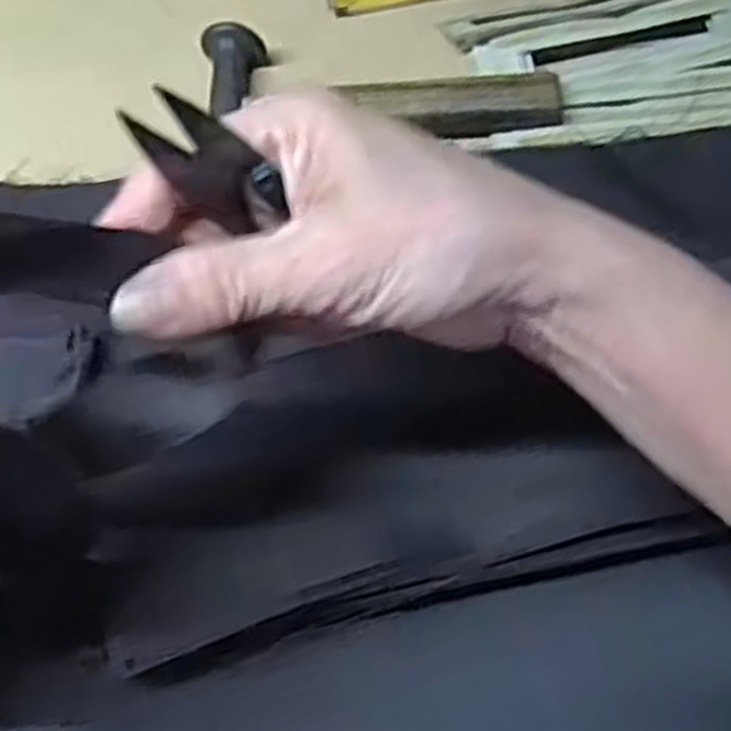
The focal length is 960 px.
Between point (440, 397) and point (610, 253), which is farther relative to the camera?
point (440, 397)

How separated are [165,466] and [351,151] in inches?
6.92

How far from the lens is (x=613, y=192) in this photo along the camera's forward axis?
0.506 metres

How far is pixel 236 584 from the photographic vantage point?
376mm

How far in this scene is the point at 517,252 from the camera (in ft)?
0.794

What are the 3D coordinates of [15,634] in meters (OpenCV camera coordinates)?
(-0.121, 0.092, 0.350)

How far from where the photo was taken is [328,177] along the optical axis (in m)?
0.244

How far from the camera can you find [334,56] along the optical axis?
0.583m

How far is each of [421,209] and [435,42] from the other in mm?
372

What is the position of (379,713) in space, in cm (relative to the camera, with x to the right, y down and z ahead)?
(0.6, 12.7, 37.1)

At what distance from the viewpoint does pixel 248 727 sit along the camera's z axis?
0.368 metres

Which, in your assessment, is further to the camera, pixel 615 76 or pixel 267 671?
pixel 615 76

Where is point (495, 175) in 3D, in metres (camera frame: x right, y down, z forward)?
(0.035, -0.051, 0.252)

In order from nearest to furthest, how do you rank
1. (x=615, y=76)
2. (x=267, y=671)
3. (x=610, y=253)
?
(x=610, y=253), (x=267, y=671), (x=615, y=76)

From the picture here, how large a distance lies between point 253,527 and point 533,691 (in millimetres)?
121

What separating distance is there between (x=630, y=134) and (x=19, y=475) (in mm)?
407

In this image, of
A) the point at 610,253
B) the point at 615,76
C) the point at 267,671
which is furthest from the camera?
the point at 615,76

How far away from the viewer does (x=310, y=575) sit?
382 millimetres

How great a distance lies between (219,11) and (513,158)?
22.6 cm

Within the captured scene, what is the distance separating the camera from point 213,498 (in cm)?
37.9

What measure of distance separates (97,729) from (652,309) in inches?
9.85

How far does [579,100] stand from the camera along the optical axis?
1.764ft
